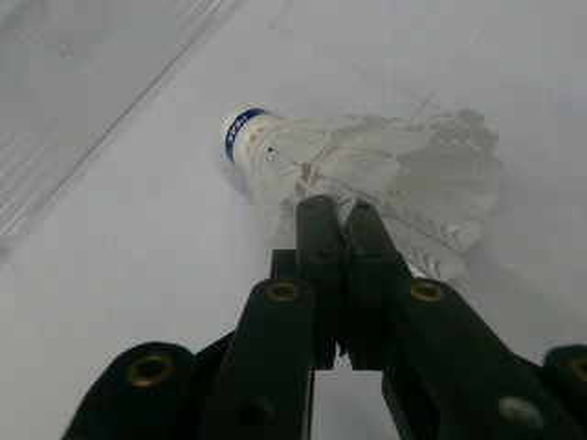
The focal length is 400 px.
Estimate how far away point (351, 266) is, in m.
0.084
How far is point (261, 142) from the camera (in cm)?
12.4
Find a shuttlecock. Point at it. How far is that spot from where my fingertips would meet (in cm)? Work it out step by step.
Where the fingertips would meet: at (331, 243), depth ≈ 11.2 cm
Shuttlecock: at (439, 195), depth ≈ 12.4 cm
Ahead = object depth − fingertip depth = 12.4 − 11.2 = 1.2 cm
Right of the fingertips ≈ 3.4 cm
Down from the fingertips ≈ -1.4 cm
Distance = √(ahead² + right² + down²) = √(1.2² + 3.4² + (-1.4)²) = 3.9 cm
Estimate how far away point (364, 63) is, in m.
0.178
